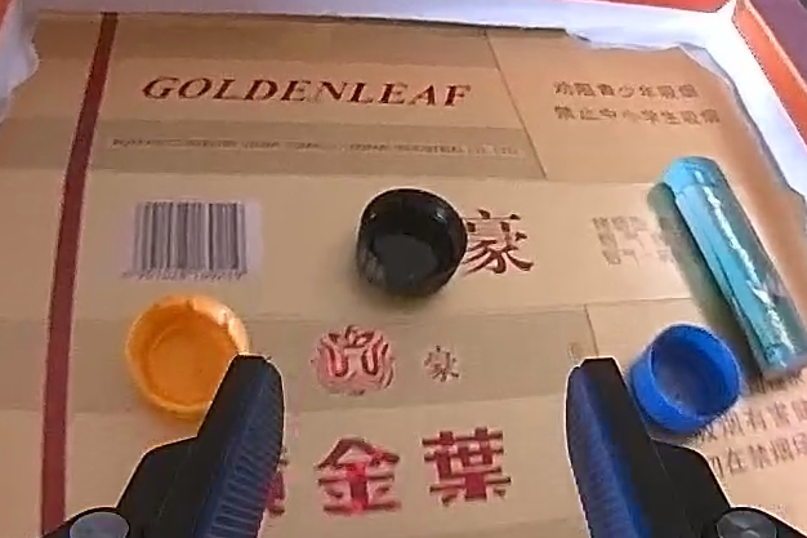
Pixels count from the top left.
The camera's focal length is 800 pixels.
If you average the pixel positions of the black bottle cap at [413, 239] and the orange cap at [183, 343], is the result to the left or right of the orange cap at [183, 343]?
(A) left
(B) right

B

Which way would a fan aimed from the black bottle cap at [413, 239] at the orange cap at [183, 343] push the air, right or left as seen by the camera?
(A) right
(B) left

B

